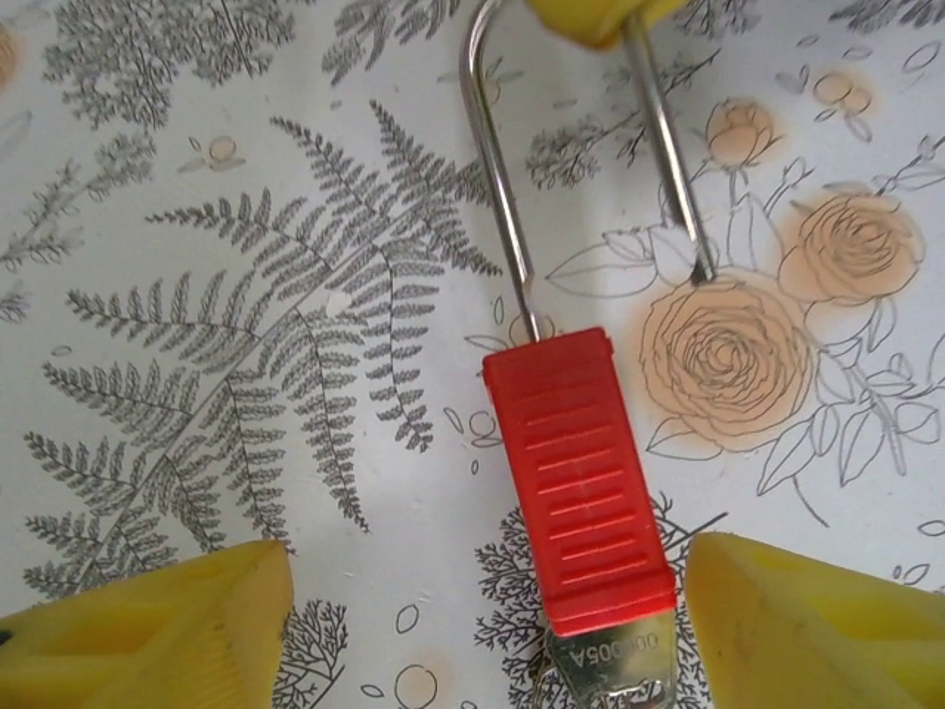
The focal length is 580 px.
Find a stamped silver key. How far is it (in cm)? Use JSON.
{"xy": [613, 660], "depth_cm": 11.6}
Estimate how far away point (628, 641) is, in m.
0.12
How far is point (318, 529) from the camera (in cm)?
13.1
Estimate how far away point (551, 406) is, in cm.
11.1
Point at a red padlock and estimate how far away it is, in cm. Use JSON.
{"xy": [579, 480], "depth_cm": 10.7}
